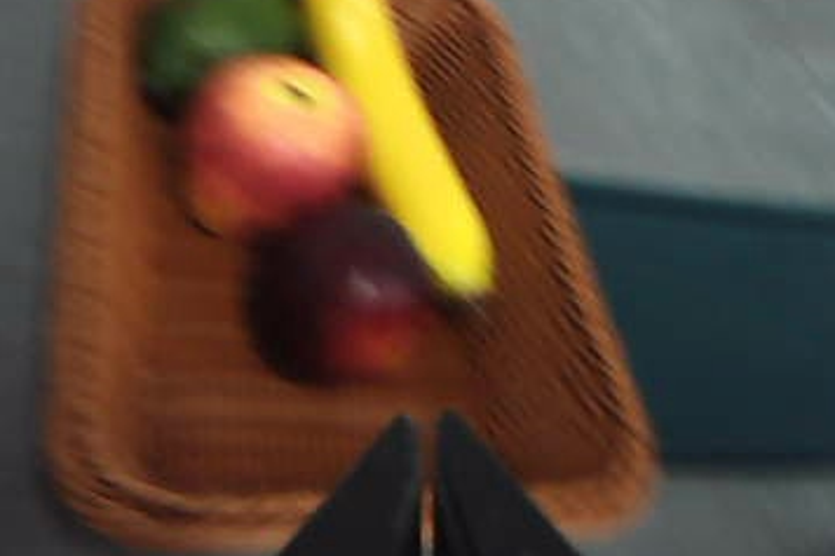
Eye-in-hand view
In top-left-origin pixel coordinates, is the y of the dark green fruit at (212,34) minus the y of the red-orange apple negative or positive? Negative
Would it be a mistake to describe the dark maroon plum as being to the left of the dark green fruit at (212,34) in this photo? Yes
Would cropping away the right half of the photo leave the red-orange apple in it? Yes
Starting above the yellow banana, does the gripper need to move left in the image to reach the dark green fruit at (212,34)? Yes
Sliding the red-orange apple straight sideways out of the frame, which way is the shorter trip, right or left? Left
